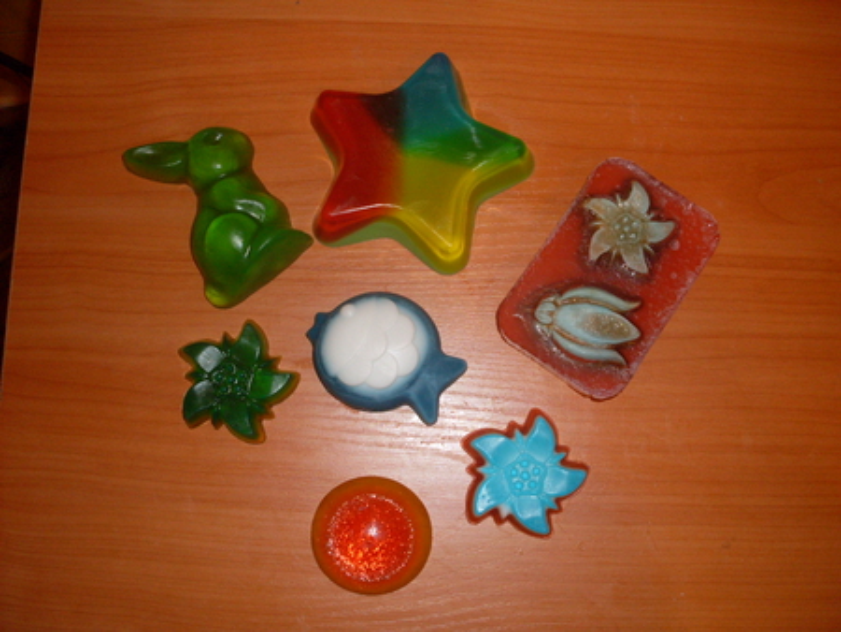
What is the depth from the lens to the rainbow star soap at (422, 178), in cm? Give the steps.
Opposite edges: (332, 162), (534, 162)
Physical span across the line of sight ≈ 8.9 cm
Span in the image = 534 − 332 = 202 px
Focal length ≈ 920 px
Distance from the camera = focal length × physical span / span in the image = 920 × 8.9 / 202 = 40.5 cm
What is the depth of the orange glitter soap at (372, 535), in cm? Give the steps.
Opposite edges: (310, 535), (432, 535)
Physical span across the line of sight ≈ 5.1 cm
Span in the image = 432 − 310 = 122 px
Distance from the camera = focal length × physical span / span in the image = 920 × 5.1 / 122 = 38.5 cm
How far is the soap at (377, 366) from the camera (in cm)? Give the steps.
Opposite edges: (312, 360), (464, 361)
Physical span across the line of sight ≈ 6.6 cm
Span in the image = √((464 − 312)² + (361 − 360)²) = 152 px
Distance from the camera = focal length × physical span / span in the image = 920 × 6.6 / 152 = 39.9 cm
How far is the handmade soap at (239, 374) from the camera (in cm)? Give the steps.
Opposite edges: (248, 321), (248, 442)
Physical span across the line of sight ≈ 5.2 cm
Span in the image = 442 − 321 = 121 px
Distance from the camera = focal length × physical span / span in the image = 920 × 5.2 / 121 = 39.5 cm
